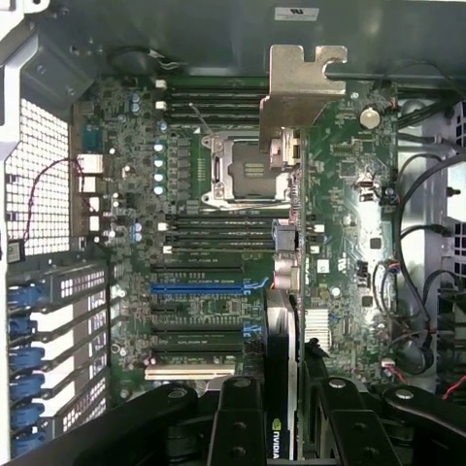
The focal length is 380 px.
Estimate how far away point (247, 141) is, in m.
0.372
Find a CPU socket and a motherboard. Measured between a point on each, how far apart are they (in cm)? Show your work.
CPU socket: at (245, 183), depth ≈ 37.2 cm
Motherboard: at (202, 209), depth ≈ 37.3 cm
Offset in the image plane ≈ 4.8 cm
Depth offset = 37.3 − 37.2 = 0.1 cm
Total distance = √(offset in the image plane² + depth offset²) = √(4.8² + 0.1²) = 4.8 cm
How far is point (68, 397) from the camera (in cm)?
29.4
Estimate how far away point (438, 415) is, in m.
0.091
